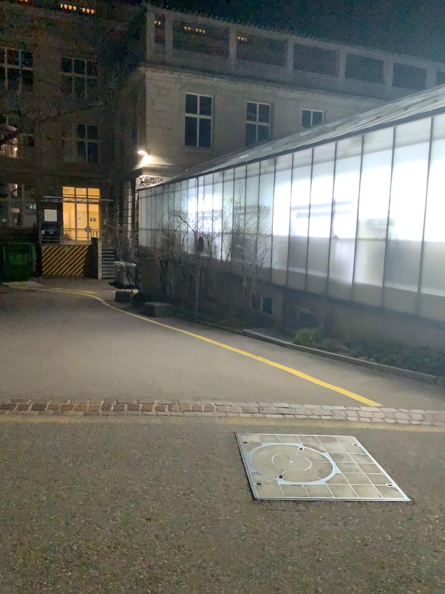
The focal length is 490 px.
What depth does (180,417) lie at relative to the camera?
4.63 metres

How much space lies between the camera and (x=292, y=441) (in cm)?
421

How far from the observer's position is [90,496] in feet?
10.4

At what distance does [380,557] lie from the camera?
8.94ft

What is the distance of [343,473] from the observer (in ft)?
12.0

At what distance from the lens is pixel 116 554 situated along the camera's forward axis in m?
2.62

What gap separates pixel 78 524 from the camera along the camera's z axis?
2867 mm

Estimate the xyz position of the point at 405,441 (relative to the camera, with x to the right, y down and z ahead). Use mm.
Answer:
(1626, 1328, 4348)

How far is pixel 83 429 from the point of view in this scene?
423cm

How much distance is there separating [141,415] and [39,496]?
1.52 meters

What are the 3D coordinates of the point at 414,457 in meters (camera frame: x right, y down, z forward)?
(1.59, 1.37, 4.04)

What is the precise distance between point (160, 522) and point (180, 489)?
15.8 inches

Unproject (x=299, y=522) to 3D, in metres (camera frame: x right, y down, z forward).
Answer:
(0.47, 1.41, 3.00)

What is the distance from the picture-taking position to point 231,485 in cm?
342
